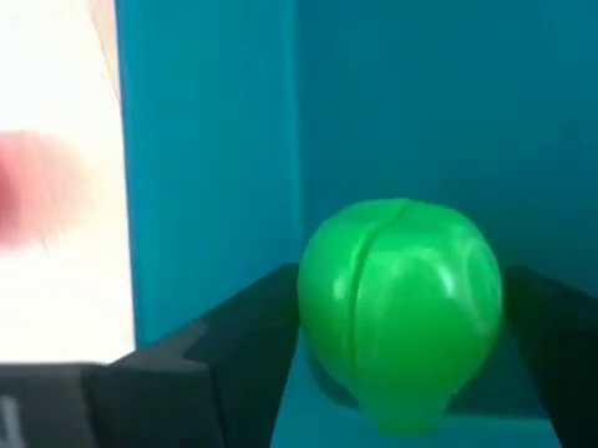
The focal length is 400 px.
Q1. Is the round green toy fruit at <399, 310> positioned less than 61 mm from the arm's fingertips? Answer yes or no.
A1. Yes

